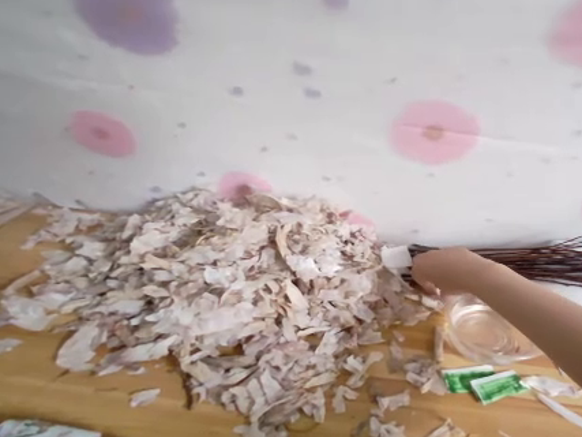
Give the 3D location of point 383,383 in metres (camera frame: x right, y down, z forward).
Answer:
(0.092, 0.215, 0.410)

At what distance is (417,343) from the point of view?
44.7 centimetres

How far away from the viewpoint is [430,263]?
1.481 feet

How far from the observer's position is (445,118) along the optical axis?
0.415 metres

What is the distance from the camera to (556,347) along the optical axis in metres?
0.283

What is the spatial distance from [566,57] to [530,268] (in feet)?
0.959

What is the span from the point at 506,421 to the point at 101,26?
0.615 meters

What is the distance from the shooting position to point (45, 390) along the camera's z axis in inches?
17.36

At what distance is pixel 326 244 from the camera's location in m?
0.510

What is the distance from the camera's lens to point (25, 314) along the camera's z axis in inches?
20.45

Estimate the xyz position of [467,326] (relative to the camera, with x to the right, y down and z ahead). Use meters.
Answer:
(0.198, 0.162, 0.451)

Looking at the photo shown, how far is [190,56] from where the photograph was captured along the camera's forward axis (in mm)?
453

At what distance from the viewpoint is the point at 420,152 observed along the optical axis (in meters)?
0.455

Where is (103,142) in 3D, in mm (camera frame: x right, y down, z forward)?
(-208, -118, 578)

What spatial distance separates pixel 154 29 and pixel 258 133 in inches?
5.93
